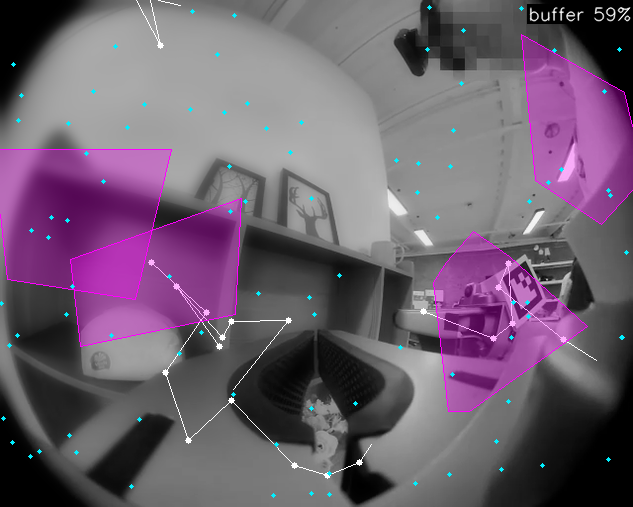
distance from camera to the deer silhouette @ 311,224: 0.32 m
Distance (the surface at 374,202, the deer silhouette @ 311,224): 0.43 m
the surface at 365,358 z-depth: 0.06 m
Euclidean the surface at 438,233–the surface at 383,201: 3.87 m
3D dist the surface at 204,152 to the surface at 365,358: 0.39 m
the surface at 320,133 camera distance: 0.45 m
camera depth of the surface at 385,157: 1.66 m
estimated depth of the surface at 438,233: 3.25 m
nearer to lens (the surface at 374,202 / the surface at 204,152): the surface at 204,152
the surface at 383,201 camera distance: 0.68 m
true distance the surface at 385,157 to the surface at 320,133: 1.72 m
